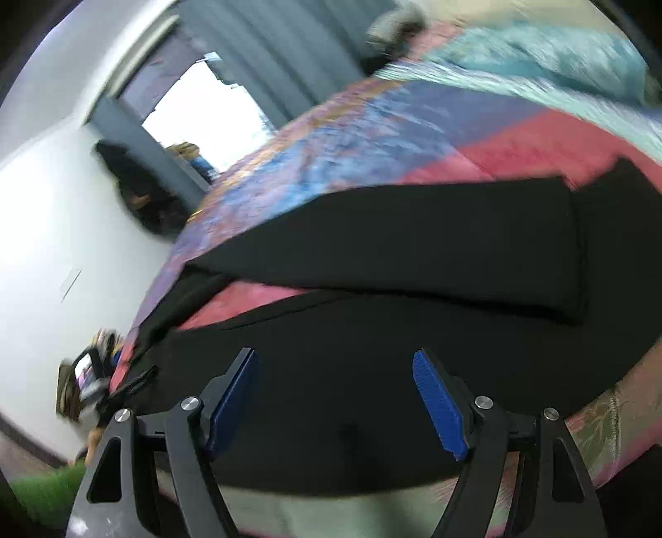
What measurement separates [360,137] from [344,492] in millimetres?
597

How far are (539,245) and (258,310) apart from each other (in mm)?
264

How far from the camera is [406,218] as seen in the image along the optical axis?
0.727ft

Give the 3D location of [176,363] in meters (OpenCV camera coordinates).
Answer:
(-0.231, 0.117, 0.312)

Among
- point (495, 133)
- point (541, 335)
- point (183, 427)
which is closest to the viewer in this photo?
point (183, 427)

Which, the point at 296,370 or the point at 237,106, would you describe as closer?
the point at 296,370

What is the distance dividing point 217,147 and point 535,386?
13.082ft

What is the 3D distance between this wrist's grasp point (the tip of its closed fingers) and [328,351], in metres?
0.051

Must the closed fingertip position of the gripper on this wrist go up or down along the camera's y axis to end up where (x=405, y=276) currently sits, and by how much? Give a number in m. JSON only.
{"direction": "up", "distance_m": 0.043}

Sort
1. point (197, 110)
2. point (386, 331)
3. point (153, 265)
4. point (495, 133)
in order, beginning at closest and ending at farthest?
point (386, 331)
point (495, 133)
point (153, 265)
point (197, 110)

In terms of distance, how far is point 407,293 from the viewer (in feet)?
0.576

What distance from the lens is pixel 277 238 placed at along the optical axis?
0.333m

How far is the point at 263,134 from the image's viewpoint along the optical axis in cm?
294.7

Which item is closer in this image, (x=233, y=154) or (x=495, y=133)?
(x=495, y=133)

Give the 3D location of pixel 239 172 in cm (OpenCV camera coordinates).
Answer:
(-48.8, -58.7, 118.1)

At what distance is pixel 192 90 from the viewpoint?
240.0 centimetres

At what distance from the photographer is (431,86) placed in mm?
527

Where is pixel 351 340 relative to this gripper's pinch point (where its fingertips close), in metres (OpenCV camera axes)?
(0.012, 0.003, 0.045)

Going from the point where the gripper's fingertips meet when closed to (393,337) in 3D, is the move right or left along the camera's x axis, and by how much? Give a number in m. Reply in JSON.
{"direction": "right", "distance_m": 0.038}

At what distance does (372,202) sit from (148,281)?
8.621 feet

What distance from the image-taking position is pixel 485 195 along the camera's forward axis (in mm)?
186

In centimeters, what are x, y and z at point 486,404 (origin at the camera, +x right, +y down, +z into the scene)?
(5.0, 3.9, 6.5)

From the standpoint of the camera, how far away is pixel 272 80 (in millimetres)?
1763

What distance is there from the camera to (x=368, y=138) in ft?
1.520

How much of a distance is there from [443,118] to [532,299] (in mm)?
400

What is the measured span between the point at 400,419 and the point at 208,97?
3.983 meters

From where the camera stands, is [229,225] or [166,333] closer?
[166,333]
